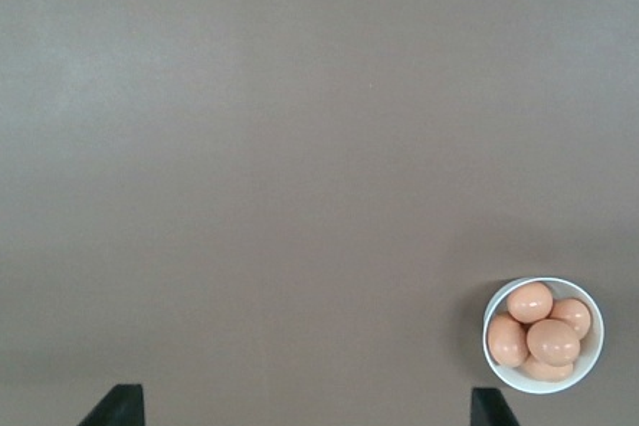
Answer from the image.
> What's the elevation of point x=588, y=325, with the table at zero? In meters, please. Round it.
0.04 m
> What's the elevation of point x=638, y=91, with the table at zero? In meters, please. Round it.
0.00 m
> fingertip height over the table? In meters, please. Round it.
0.41 m
